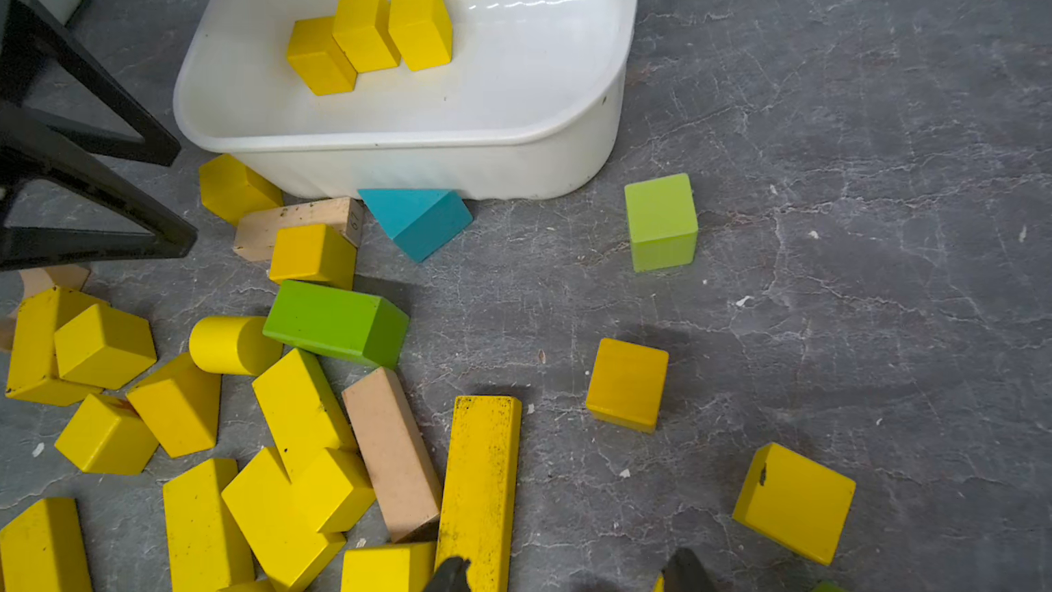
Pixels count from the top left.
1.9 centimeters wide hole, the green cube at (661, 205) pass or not No
